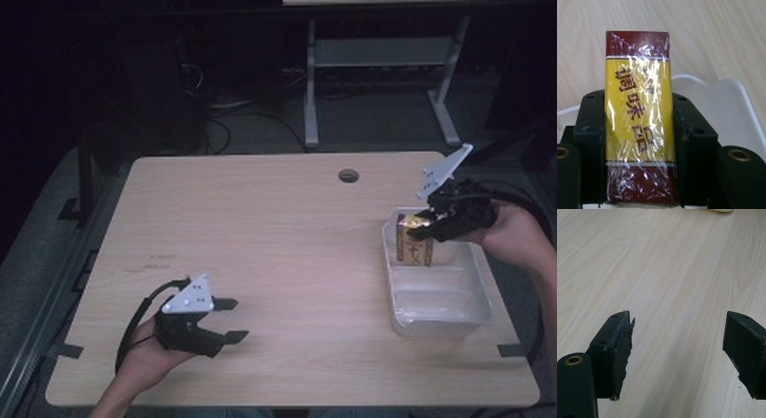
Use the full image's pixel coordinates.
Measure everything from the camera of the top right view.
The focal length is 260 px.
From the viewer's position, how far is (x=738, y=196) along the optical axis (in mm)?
60

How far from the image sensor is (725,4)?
324mm

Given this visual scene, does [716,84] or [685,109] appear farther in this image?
[716,84]

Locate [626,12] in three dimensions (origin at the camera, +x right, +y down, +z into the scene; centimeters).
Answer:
(-3.8, -10.2, 28.0)

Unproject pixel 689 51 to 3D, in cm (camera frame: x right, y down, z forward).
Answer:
(3.0, -5.9, 29.9)

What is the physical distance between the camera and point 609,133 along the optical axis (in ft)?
0.272

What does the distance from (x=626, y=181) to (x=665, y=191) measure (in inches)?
0.48

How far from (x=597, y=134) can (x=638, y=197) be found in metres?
0.024

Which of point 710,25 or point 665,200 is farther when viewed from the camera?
point 710,25

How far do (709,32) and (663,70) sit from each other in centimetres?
23.7

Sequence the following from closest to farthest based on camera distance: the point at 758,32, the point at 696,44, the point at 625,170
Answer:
the point at 625,170 → the point at 696,44 → the point at 758,32

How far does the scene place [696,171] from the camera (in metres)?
0.079

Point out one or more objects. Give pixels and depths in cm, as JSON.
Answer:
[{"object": "box", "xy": [639, 111], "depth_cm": 8.7}]

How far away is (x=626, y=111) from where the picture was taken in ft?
0.282

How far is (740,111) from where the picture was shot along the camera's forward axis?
0.698ft

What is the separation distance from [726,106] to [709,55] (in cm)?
9.9

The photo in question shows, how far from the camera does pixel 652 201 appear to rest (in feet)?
0.263

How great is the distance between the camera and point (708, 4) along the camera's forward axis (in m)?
0.316
